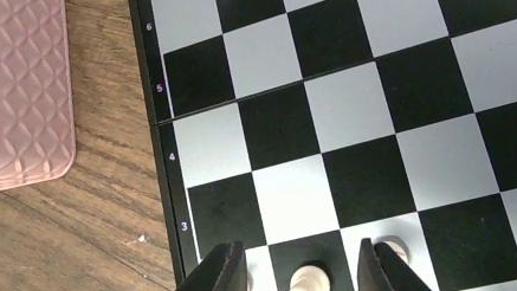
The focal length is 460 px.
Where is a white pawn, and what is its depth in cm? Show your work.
Position in the image: (307, 285)
Endpoints: (290, 286), (330, 286)
Apparent span = 330 - 290 = 40 px
Physical span ≈ 1.6 cm
Distance = focal length × physical span / apparent span = 460 × 1.6 / 40 = 18.4 cm
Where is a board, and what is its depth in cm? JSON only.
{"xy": [450, 92], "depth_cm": 18.4}
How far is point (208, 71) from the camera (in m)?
0.21
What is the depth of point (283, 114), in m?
0.20
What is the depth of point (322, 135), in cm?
19.5
